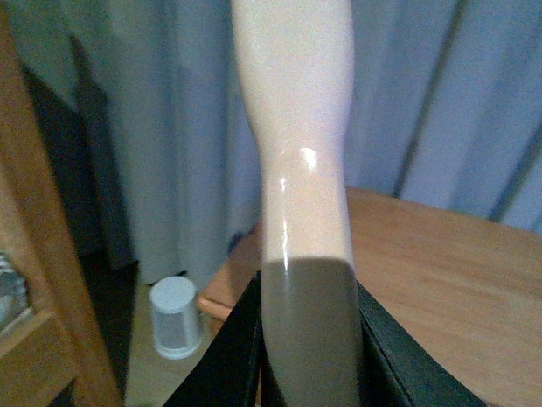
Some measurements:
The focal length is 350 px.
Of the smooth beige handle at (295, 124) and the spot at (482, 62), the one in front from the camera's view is the smooth beige handle at (295, 124).
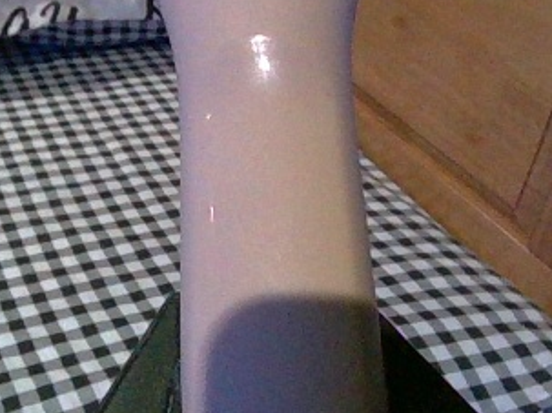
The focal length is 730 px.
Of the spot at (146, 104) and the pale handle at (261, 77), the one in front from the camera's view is the pale handle at (261, 77).
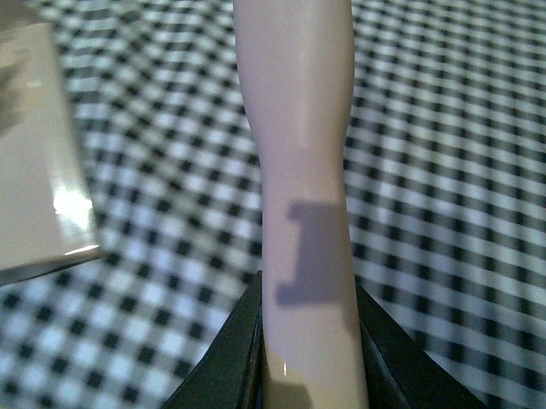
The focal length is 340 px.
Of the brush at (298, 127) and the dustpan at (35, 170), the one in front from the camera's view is the brush.
